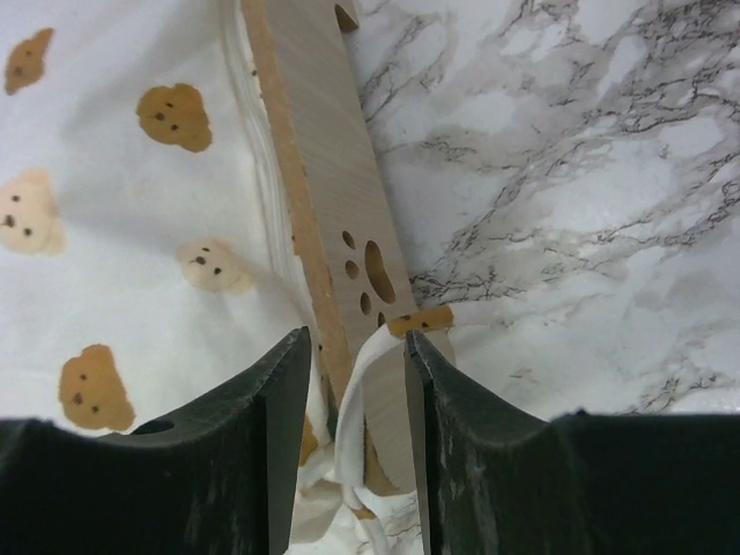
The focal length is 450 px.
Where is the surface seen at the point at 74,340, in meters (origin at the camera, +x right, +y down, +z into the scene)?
(-0.131, 0.026, 0.196)

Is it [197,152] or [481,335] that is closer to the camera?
[197,152]

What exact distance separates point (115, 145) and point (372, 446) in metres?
0.18

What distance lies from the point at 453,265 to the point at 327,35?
17.3 cm

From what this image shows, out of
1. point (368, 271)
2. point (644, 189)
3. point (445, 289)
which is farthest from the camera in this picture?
point (445, 289)

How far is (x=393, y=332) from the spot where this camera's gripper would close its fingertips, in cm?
3.1

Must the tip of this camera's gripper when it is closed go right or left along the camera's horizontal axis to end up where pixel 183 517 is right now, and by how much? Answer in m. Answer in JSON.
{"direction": "left", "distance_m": 0.019}

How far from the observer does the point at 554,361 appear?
295mm

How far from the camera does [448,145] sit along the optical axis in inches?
12.98

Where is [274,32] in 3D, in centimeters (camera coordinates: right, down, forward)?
(-4.8, -11.9, 21.6)

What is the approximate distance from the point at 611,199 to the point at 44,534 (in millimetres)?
313

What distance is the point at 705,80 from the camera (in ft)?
0.87

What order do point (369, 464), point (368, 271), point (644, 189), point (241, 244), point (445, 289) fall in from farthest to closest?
point (445, 289) → point (644, 189) → point (368, 271) → point (241, 244) → point (369, 464)

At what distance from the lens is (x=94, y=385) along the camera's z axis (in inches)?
7.70

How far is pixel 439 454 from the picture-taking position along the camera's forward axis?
0.07m

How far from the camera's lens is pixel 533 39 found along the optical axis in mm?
307

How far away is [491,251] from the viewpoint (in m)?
0.31

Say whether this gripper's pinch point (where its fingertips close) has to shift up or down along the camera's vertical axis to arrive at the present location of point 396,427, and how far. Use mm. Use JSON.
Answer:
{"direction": "down", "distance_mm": 49}

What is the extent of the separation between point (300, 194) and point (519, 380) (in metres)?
0.20

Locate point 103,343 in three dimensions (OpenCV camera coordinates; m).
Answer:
(-0.117, 0.027, 0.195)

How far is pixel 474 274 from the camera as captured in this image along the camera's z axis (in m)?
0.32

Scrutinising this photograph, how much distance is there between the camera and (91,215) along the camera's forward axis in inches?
7.74

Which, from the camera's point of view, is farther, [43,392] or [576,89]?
[576,89]

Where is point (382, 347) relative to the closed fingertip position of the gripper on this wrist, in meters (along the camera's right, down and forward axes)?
(0.009, 0.007, 0.030)

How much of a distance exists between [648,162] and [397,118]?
0.573ft

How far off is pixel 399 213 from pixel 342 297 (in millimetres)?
158

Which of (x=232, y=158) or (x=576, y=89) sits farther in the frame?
(x=576, y=89)
